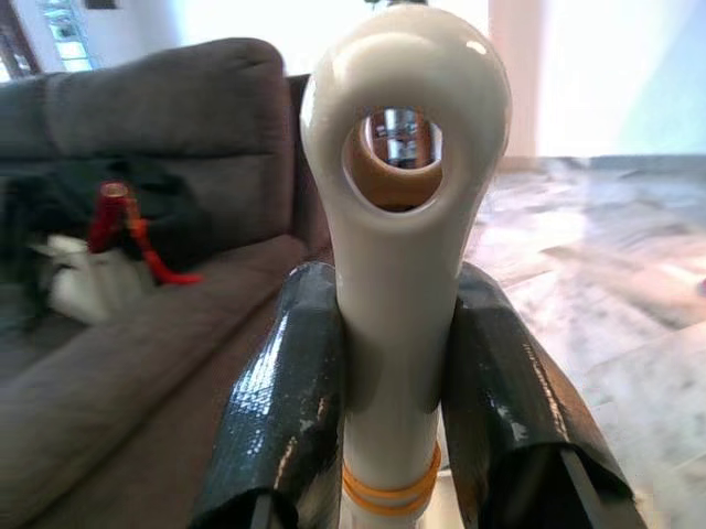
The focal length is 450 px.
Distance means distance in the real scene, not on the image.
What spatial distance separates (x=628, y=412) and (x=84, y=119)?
55.43 inches

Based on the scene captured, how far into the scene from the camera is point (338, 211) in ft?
0.213

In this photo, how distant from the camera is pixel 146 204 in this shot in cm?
82.1

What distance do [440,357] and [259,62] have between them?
2.911ft

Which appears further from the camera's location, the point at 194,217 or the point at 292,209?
the point at 292,209

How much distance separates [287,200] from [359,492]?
85.4cm

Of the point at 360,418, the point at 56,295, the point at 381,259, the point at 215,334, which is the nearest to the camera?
the point at 381,259

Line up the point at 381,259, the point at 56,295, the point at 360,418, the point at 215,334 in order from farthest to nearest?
the point at 56,295 → the point at 215,334 → the point at 360,418 → the point at 381,259

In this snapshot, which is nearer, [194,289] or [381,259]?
[381,259]

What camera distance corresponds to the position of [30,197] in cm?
85.5

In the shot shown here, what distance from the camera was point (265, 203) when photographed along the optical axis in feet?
2.880

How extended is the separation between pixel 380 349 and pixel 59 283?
984 millimetres

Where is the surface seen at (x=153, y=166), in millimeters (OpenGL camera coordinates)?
(-404, 194, -896)

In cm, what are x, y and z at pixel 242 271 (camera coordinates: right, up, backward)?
(-20.9, -1.4, -82.5)

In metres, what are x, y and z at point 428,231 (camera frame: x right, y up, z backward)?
(0.010, 0.004, -0.062)

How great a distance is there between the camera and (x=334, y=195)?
64 mm

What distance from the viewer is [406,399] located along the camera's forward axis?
0.082 meters

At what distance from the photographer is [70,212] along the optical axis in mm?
814

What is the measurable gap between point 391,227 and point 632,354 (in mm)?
1396

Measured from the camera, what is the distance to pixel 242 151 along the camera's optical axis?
85.7 cm

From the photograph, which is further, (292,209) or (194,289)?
(292,209)

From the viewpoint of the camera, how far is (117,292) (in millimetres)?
846
